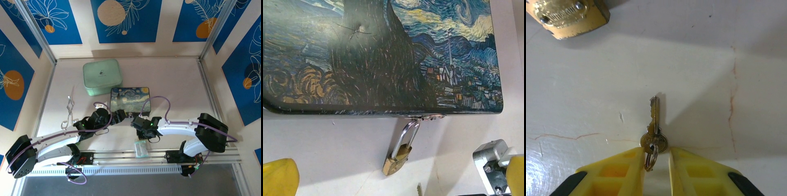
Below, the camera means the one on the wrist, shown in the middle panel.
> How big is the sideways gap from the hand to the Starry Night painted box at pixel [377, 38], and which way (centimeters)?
1.4 centimeters to the left
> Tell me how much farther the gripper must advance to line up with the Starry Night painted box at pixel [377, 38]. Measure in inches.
2.1 inches
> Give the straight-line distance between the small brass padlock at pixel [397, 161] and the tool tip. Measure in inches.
4.2 inches
